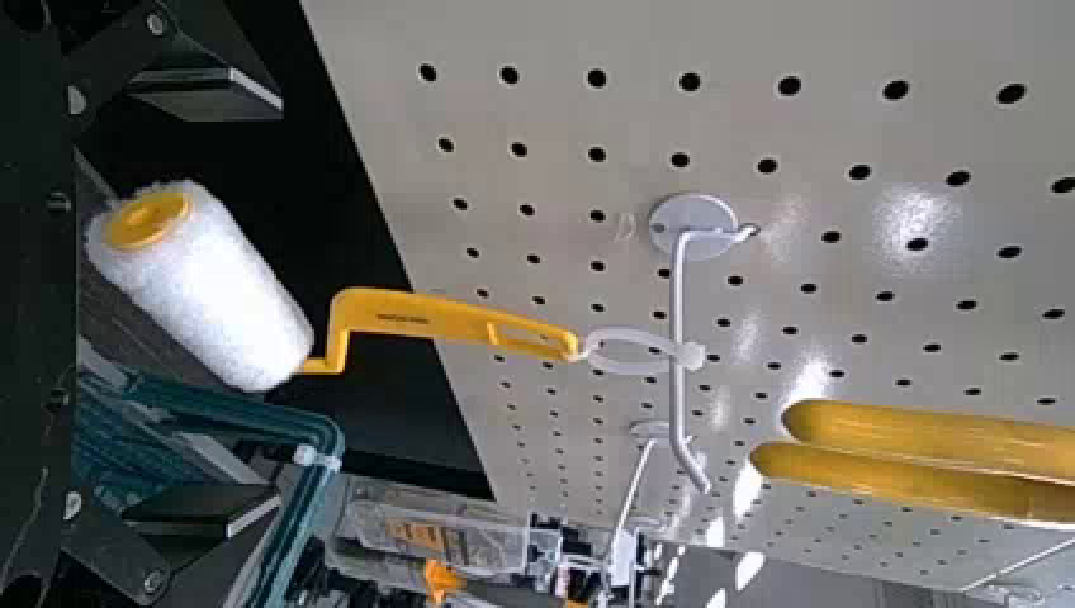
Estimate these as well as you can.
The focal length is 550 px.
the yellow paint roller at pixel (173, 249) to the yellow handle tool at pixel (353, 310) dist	5.9 centimeters
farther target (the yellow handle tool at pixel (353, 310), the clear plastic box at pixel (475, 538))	the clear plastic box
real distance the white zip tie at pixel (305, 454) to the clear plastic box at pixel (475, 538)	10.9 centimeters
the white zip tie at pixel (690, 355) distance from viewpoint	17.4 centimeters
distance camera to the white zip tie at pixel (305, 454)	23.2 centimeters
